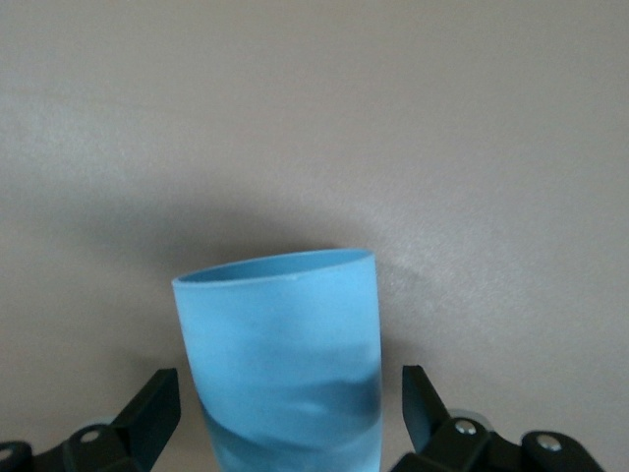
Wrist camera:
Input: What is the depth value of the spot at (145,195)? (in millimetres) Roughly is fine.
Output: about 191 mm
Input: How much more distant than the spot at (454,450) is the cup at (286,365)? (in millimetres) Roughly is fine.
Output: about 26 mm
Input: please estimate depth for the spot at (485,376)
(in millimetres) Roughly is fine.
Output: about 182 mm
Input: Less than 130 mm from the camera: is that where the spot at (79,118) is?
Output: no
